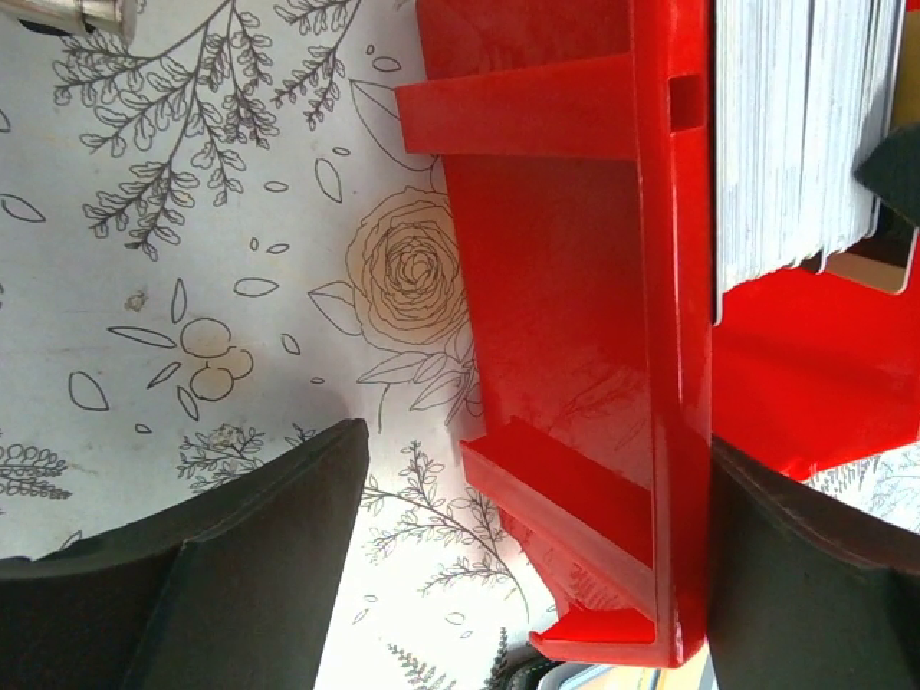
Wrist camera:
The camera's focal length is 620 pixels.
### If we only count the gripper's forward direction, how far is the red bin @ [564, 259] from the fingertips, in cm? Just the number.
0.9

